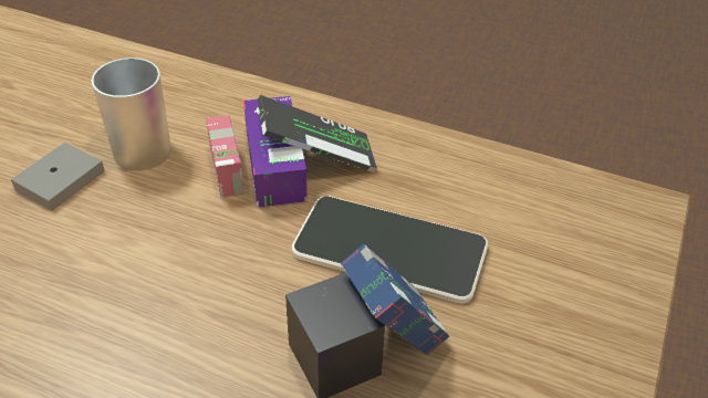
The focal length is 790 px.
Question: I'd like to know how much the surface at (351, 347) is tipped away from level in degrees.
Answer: 90°.

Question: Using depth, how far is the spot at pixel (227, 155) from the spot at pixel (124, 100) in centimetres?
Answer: 10.1 cm.

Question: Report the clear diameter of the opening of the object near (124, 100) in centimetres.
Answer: 5.7 cm.

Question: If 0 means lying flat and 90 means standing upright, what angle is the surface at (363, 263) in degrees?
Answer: 33°.

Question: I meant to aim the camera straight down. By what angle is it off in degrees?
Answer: 46°.

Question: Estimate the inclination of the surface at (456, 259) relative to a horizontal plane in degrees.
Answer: 0°.

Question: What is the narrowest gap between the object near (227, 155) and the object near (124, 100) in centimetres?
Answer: 3.7 cm.

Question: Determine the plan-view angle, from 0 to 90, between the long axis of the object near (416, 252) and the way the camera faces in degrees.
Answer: 72°.

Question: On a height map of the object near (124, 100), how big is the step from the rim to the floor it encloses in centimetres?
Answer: 8.7 cm.

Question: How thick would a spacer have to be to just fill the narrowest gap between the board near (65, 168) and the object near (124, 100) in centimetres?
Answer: 1.4 cm.

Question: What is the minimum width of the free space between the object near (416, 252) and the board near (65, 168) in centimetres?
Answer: 20.5 cm.

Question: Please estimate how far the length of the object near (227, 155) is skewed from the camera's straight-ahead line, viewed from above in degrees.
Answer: 16°.

